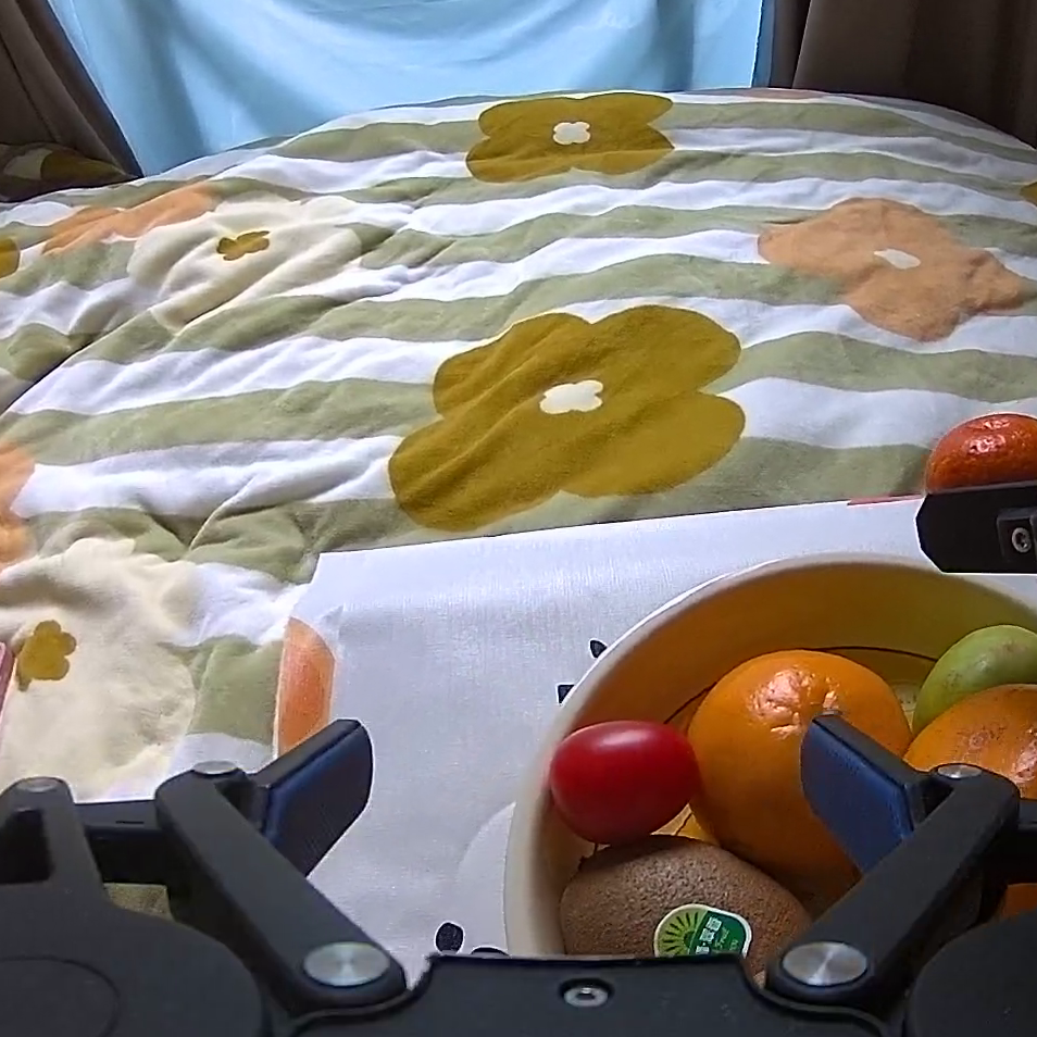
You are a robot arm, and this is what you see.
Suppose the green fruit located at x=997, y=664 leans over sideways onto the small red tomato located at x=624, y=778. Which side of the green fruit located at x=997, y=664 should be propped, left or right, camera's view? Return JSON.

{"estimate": "left"}

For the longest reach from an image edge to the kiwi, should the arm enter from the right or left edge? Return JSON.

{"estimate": "left"}

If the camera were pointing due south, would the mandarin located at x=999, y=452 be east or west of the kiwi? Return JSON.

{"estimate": "west"}

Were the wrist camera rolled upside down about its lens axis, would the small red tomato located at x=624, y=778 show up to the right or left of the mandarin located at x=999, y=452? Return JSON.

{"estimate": "right"}

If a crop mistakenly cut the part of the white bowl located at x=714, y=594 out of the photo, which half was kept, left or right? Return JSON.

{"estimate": "left"}

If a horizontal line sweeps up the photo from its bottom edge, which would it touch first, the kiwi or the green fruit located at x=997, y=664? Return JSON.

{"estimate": "the kiwi"}

